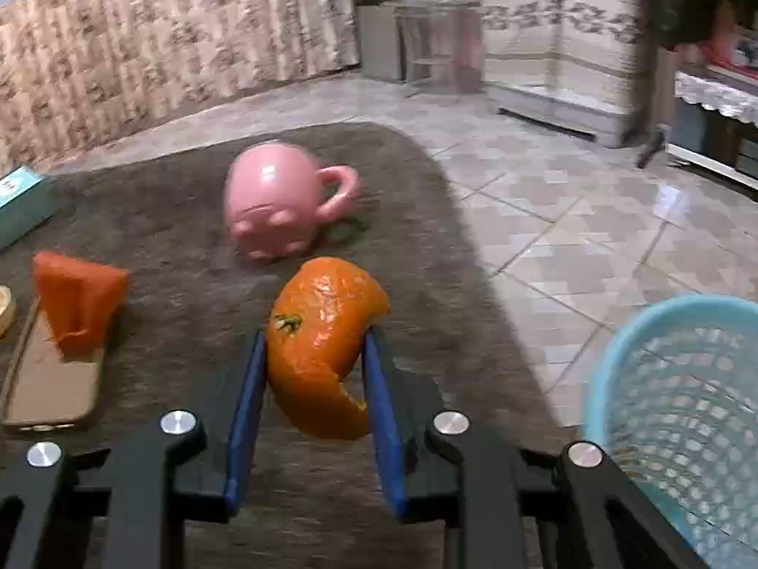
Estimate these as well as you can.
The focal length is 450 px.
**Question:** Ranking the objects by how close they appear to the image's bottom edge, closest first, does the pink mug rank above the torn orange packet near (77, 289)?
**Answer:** No

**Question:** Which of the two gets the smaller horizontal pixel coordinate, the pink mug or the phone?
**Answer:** The phone

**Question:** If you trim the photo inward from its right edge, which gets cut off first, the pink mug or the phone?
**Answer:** The pink mug

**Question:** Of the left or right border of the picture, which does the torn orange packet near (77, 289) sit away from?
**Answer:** Right

